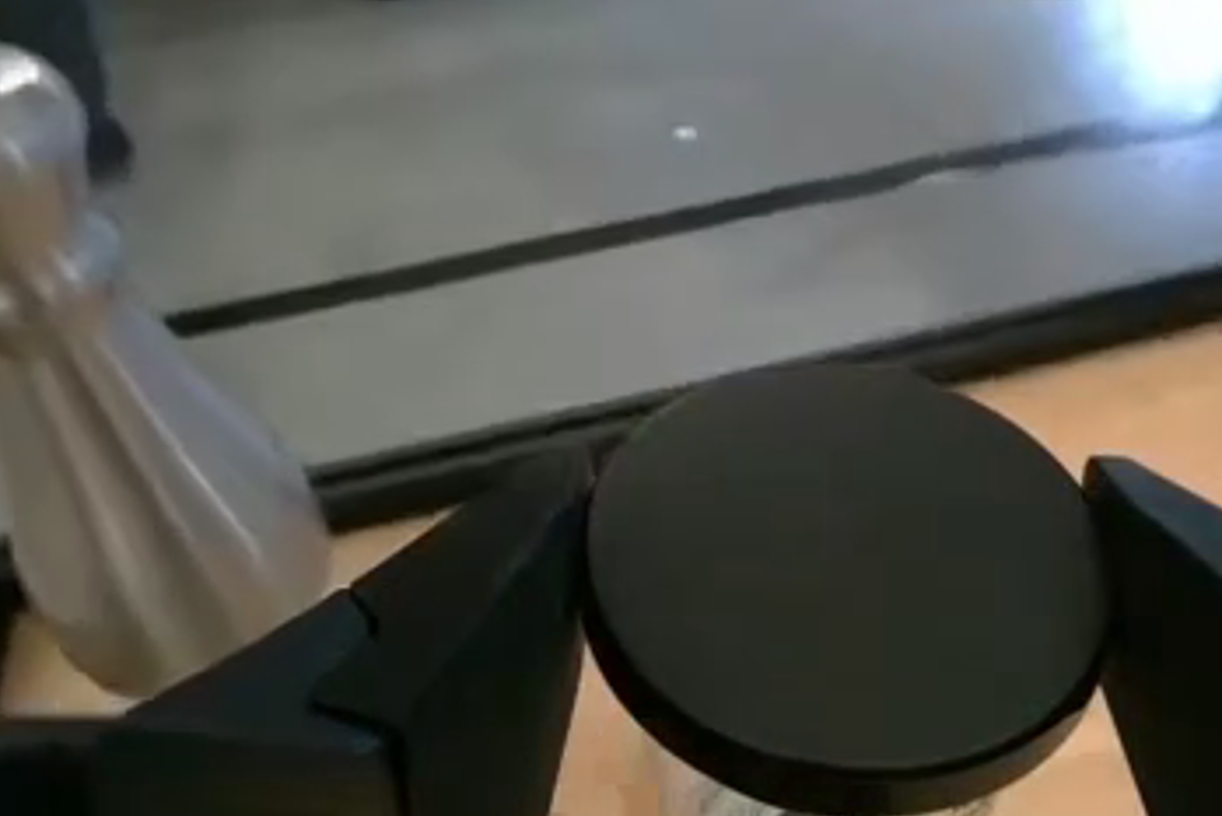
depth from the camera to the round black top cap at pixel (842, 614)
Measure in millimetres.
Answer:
91 millimetres, roughly.
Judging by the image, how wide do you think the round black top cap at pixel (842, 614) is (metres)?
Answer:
About 0.042 metres across.
